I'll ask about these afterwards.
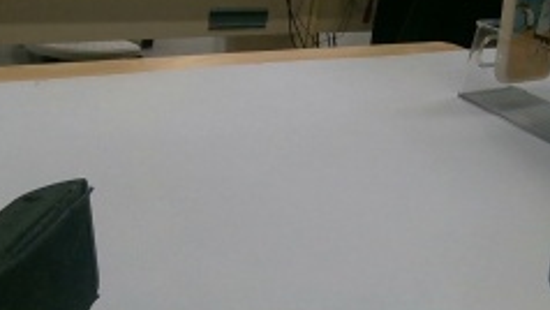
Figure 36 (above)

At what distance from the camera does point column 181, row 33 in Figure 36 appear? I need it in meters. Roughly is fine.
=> 1.6
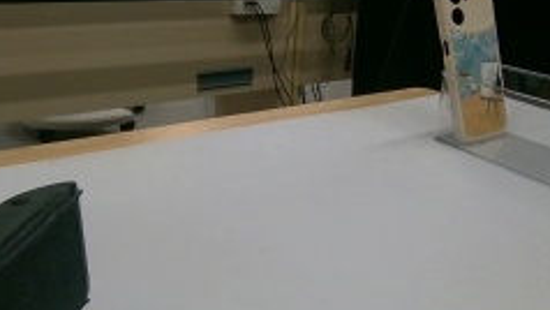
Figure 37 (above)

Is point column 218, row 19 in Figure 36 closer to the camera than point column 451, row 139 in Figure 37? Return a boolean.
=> false
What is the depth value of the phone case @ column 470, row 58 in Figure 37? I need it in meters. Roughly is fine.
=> 0.5
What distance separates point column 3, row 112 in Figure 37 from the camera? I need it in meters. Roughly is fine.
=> 1.4
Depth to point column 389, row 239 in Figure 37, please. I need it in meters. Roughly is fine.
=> 0.3
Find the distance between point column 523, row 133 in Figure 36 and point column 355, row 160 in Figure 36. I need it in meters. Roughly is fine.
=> 0.2
